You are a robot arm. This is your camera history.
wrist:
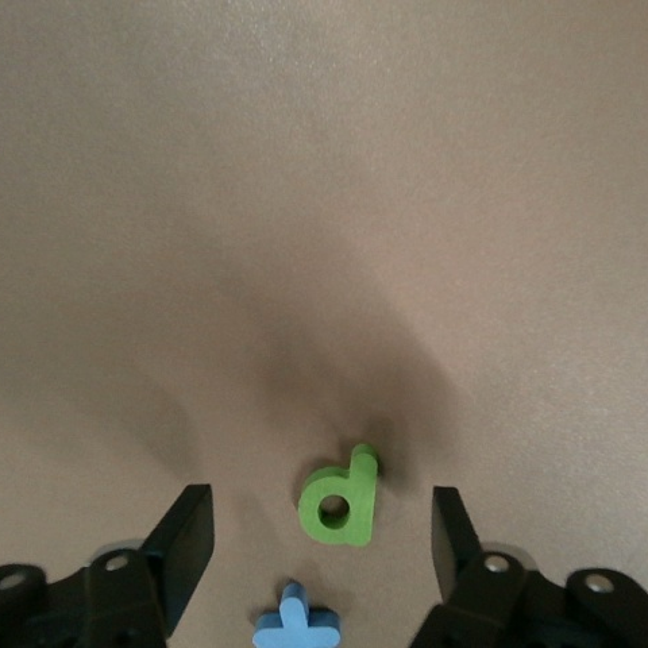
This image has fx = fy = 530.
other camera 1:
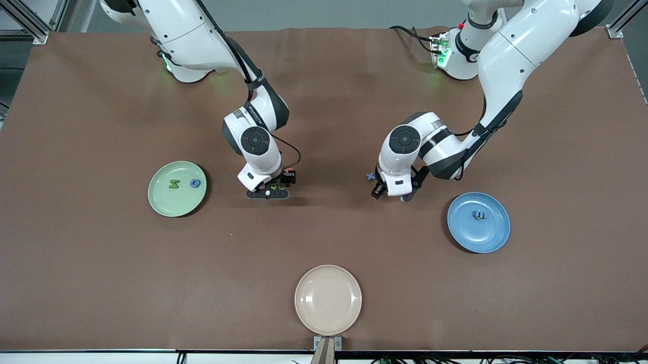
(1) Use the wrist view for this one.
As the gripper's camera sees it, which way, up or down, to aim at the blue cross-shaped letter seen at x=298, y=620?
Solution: down
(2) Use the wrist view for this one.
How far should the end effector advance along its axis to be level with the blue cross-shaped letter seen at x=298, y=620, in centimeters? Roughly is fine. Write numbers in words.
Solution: one centimetre
